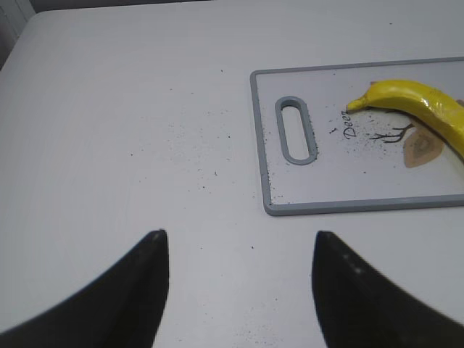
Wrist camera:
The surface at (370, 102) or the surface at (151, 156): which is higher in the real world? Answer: surface at (370, 102)
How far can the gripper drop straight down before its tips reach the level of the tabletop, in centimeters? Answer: 21.7
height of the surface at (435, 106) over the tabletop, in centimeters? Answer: 3.6
